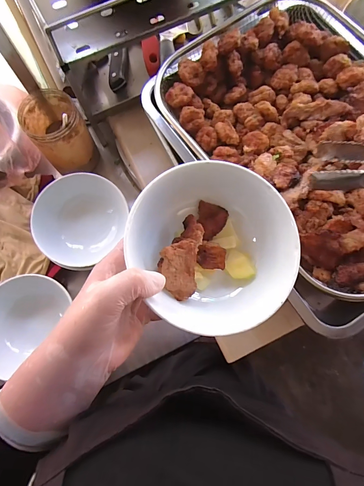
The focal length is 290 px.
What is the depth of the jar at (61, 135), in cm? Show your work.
Edges: (29, 94), (92, 171)
Actual span: about 17.3 cm
Span in the image = sqrt((92 - 29)^2 + (171 - 94)^2) = 99 px
Distance from the camera = focal length * actual span / span in the image = 290 * 17.3 / 99 = 50.7 cm
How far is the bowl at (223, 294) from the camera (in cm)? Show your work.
Edges: (124, 248), (300, 248)
Actual span: about 16.0 cm
Span in the image = 300 - 124 = 176 px
Distance from the camera = focal length * actual span / span in the image = 290 * 16.0 / 176 = 26.4 cm
